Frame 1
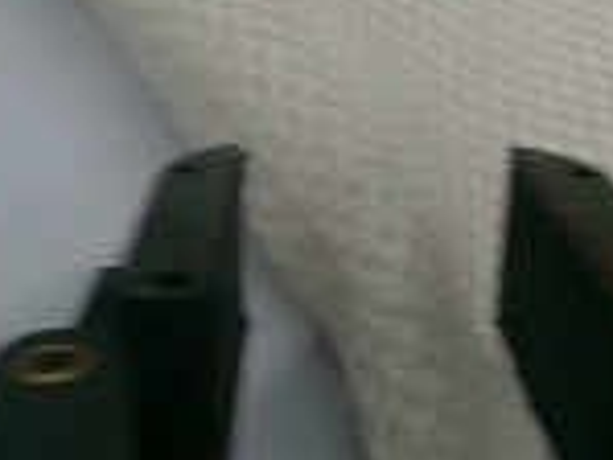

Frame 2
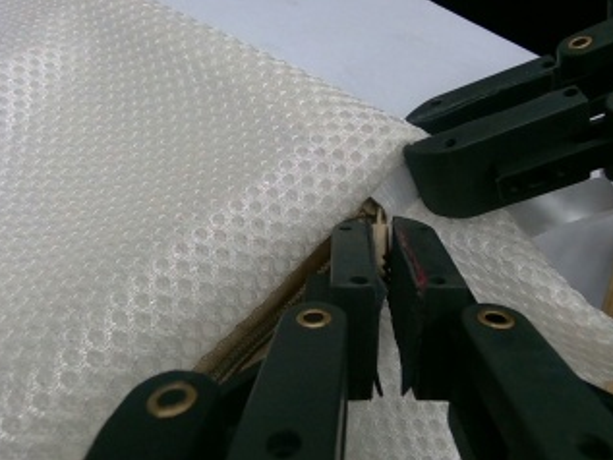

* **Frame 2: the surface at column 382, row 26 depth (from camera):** 26.0 cm.
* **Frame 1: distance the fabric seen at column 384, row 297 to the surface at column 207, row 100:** 3.4 cm.
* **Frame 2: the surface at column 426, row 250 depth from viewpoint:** 7.7 cm.
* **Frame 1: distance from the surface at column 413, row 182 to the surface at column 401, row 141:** 0.7 cm.
